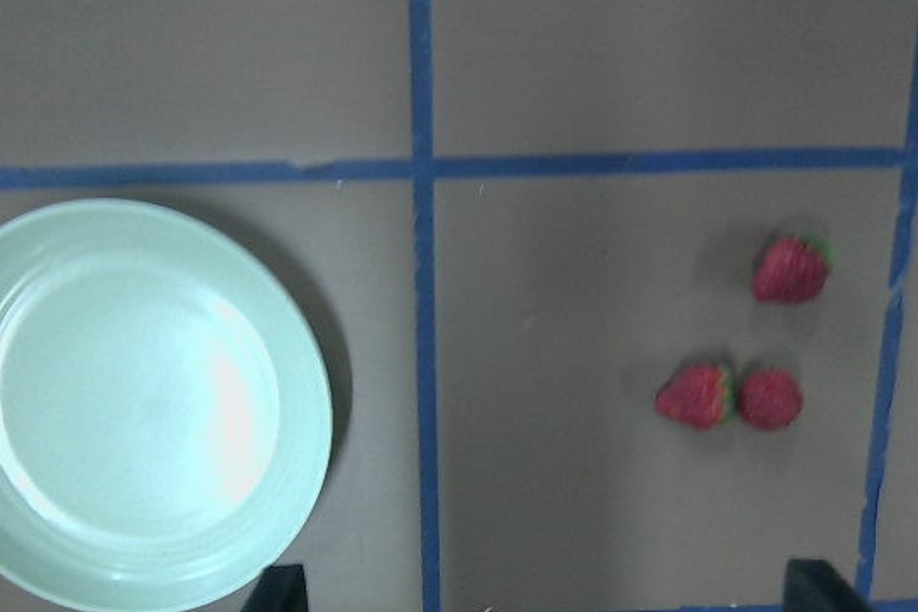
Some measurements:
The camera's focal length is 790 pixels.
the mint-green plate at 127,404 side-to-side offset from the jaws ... 19.6 cm to the left
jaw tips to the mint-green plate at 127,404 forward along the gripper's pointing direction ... 23.1 cm
